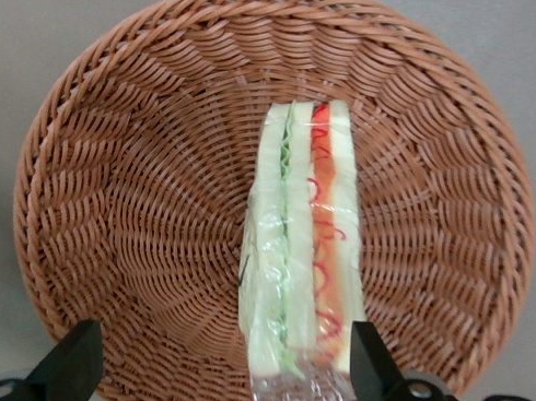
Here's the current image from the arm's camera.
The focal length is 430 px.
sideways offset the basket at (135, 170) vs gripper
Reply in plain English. For the basket at (135, 170): 7.0cm to the left.
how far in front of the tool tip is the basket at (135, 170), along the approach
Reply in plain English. Approx. 12.4cm.
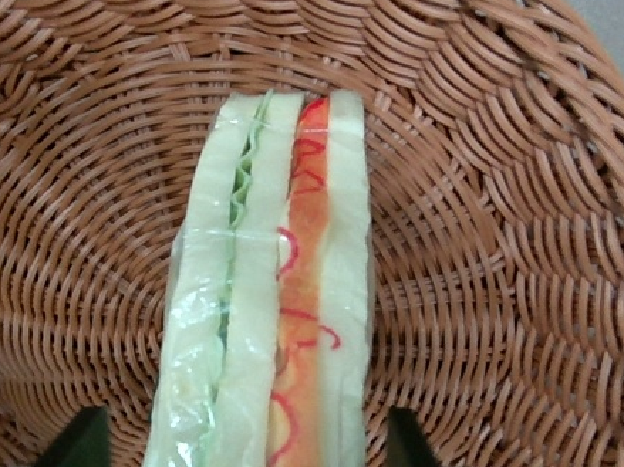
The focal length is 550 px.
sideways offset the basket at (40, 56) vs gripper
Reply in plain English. For the basket at (40, 56): 7.2cm to the left.
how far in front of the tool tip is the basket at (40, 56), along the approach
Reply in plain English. Approx. 4.0cm.
